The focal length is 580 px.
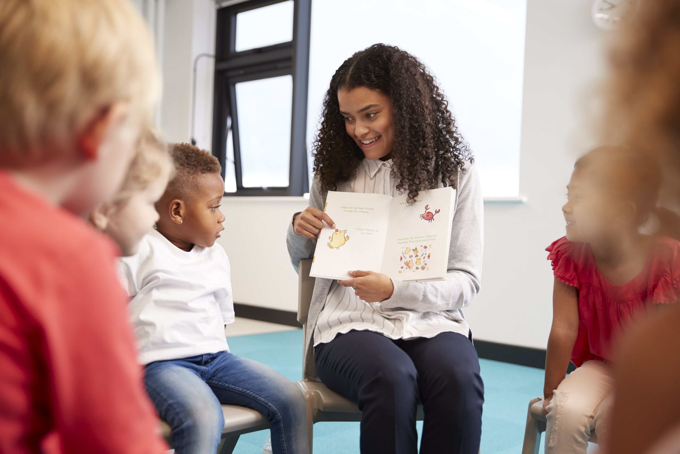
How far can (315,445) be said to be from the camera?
219 centimetres

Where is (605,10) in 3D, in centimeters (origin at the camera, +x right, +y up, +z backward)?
(144, 117, -314)

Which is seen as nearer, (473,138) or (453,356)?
(453,356)

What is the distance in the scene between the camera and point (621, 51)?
18.2 inches

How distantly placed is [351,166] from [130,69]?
122 cm

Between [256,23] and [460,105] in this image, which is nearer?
[460,105]

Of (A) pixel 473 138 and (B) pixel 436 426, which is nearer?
(B) pixel 436 426

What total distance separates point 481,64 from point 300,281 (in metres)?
2.67

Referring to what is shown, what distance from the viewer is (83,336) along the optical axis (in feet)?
1.58

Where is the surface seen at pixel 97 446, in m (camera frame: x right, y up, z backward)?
(-0.21, -0.19, -0.50)

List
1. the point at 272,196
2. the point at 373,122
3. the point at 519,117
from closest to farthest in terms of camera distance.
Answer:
the point at 373,122, the point at 519,117, the point at 272,196

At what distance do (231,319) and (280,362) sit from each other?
6.54ft

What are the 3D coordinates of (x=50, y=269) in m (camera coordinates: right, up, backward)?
(-0.23, -0.03, -0.47)

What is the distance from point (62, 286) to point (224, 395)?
36.7 inches

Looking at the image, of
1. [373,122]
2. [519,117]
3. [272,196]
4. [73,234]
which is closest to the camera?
[73,234]

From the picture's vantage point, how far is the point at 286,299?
4.81 metres

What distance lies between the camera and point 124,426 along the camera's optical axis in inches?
20.0

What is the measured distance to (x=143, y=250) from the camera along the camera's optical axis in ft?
4.54

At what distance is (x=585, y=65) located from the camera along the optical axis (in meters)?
3.25

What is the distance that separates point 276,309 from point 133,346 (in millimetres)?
4413

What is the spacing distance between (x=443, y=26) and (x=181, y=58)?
2.69m

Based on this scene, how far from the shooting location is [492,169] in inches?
149

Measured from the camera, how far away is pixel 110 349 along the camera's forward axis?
491mm
